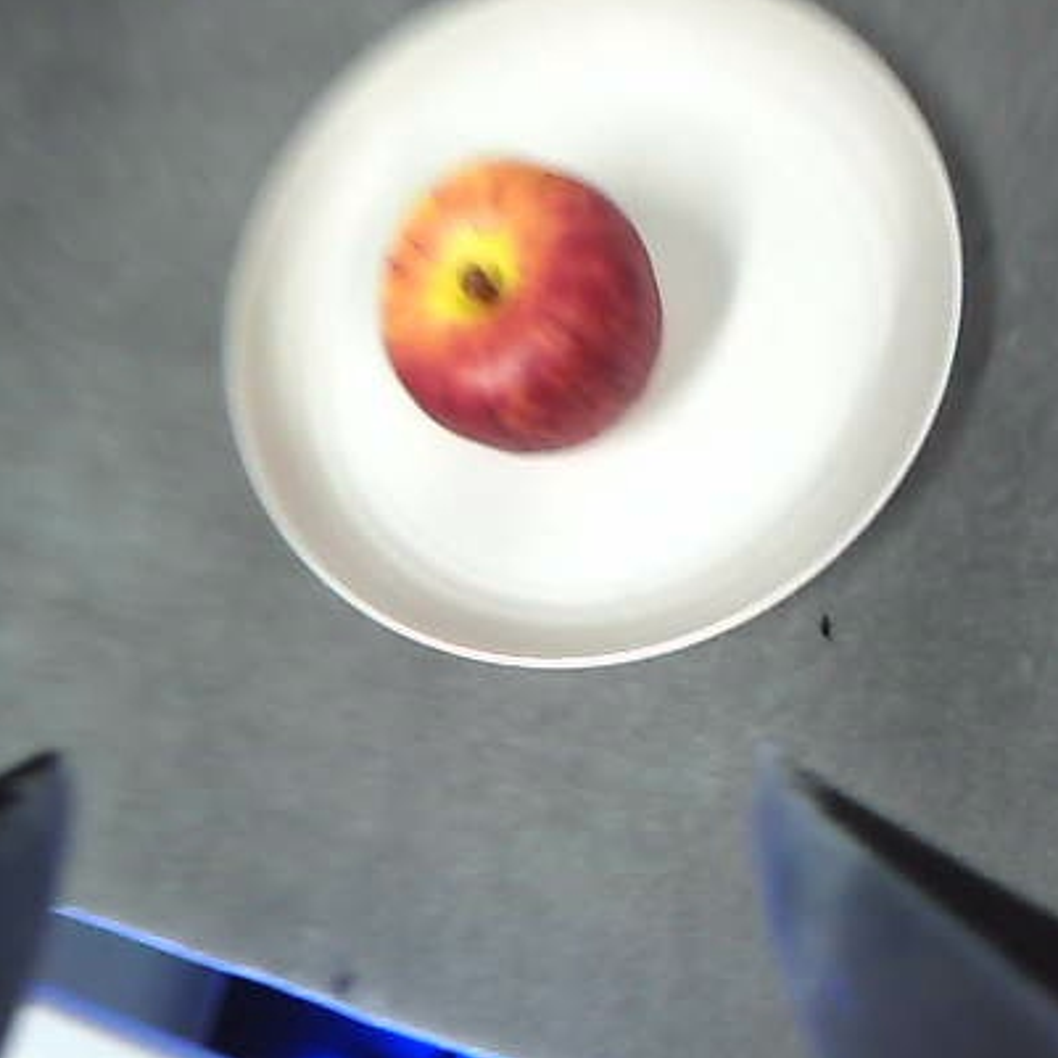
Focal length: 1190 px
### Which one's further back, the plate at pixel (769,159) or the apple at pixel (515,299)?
the plate

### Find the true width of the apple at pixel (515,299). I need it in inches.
2.9 inches

